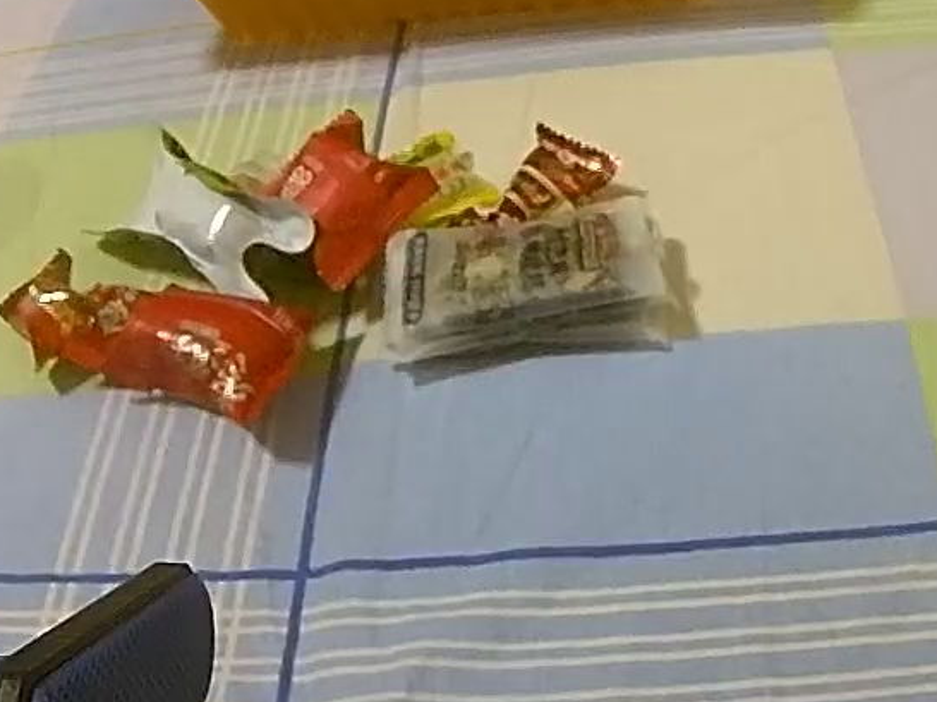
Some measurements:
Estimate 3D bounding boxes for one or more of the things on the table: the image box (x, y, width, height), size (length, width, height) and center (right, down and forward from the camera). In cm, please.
clear plastic snack packet: [384, 192, 284, 172]; [8.3, 5.0, 2.2]; [1.7, -2.4, 39.4] cm

